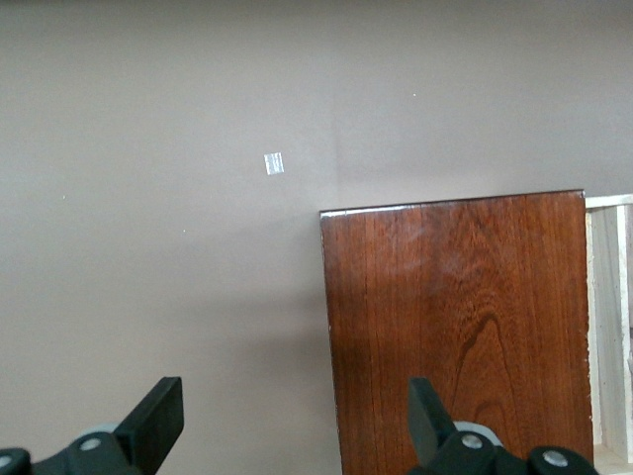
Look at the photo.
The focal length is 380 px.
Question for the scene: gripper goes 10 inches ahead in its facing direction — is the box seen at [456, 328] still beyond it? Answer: No.
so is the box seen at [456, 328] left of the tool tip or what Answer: No.
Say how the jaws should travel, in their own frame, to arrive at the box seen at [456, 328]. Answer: 5.6 inches right / 1.6 inches down / 8.0 inches forward.
